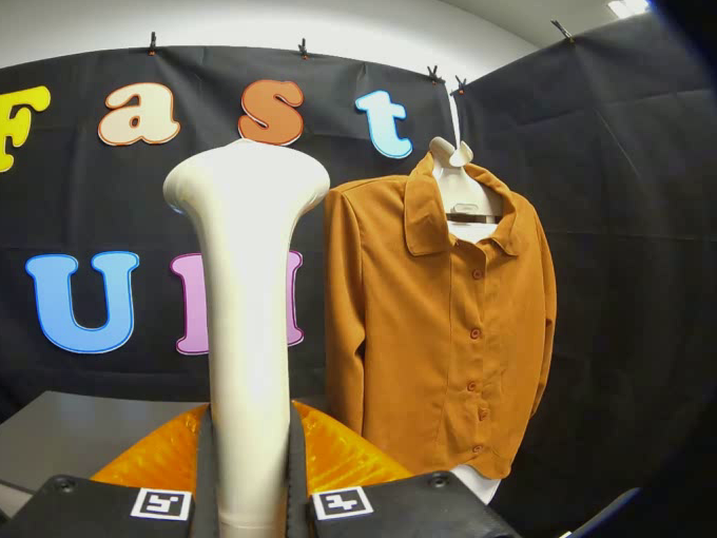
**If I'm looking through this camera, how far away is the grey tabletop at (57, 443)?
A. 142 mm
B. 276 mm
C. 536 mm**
B. 276 mm

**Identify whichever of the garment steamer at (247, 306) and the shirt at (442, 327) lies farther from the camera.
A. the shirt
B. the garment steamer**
A. the shirt

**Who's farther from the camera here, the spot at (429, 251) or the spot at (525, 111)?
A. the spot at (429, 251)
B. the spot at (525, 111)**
B. the spot at (525, 111)

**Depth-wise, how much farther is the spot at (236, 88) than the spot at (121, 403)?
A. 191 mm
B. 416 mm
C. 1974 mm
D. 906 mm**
B. 416 mm

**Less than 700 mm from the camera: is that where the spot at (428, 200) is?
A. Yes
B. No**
A. Yes

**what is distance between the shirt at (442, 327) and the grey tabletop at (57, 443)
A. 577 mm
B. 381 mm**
A. 577 mm

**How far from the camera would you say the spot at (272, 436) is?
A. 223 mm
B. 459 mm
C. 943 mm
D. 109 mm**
D. 109 mm

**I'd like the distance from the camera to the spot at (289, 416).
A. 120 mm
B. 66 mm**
A. 120 mm

